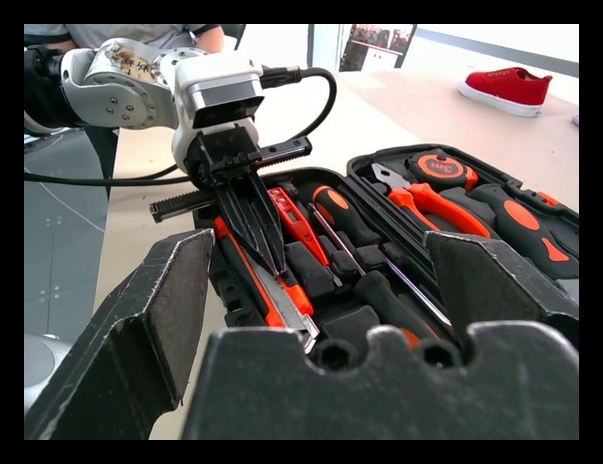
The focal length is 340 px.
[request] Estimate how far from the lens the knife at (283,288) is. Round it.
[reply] 21 cm
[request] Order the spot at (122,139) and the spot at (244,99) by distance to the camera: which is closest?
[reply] The spot at (244,99)
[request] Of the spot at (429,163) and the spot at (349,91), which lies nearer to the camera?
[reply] The spot at (429,163)
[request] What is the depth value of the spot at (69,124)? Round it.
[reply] 28 cm
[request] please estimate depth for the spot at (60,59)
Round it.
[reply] 26 cm
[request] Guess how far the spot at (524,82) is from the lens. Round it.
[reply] 54 cm
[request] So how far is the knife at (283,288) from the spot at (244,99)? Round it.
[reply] 11 cm
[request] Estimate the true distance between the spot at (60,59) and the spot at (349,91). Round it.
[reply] 50 cm
